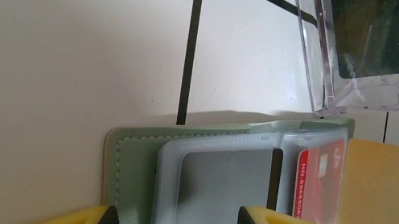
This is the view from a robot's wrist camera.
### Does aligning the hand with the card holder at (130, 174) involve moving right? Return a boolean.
False

